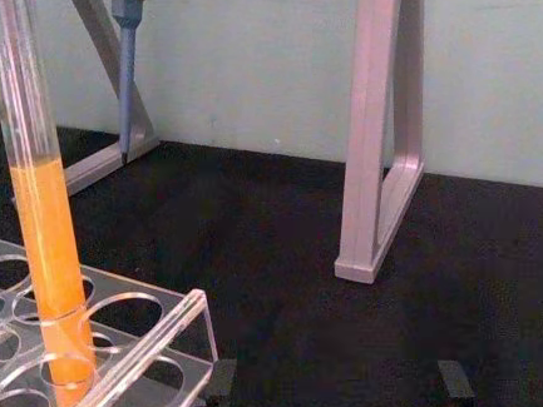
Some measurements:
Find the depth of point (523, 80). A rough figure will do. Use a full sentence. The distance between the lens and point (523, 80) is 37 centimetres.
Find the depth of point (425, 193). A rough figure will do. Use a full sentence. The distance between the lens and point (425, 193) is 40 centimetres.
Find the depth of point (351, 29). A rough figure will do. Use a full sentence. The distance between the lens and point (351, 29) is 41 centimetres.
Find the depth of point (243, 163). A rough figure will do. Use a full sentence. The distance between the lens and point (243, 163) is 48 centimetres.
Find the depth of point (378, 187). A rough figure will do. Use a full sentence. The distance between the lens and point (378, 187) is 29 centimetres.
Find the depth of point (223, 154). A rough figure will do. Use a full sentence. The distance between the lens and point (223, 154) is 50 centimetres.
